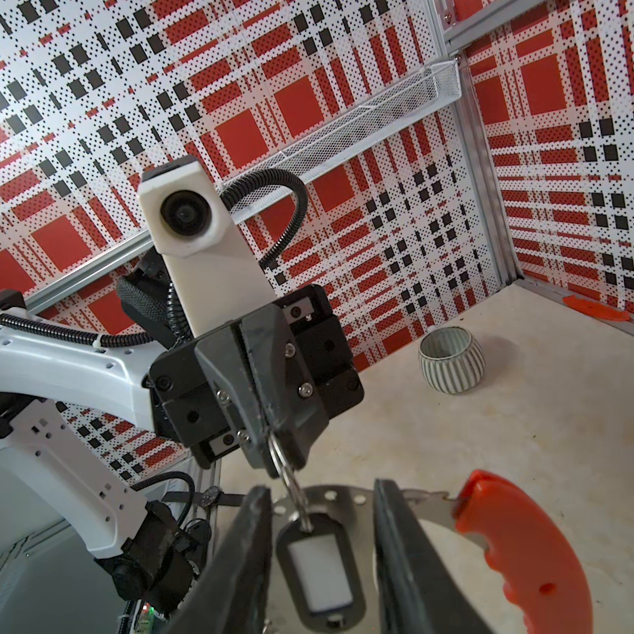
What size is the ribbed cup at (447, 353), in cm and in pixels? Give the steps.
Physical size ≈ 10.6 cm
Edges: (436, 330), (466, 390)
Size in the image = sqrt((466 - 436)^2 + (390 - 330)^2) = 67 px
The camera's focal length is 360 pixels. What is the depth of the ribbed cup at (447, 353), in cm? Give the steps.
Depth = focal length * physical size / size in the image = 360 * 10.6 / 67 = 57.0 cm
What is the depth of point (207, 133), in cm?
62.2
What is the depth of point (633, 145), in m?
0.456
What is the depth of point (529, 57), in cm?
52.4
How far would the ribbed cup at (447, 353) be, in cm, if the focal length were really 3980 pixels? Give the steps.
Depth = focal length * physical size / size in the image = 3980 * 10.6 / 67 = 629.7 cm
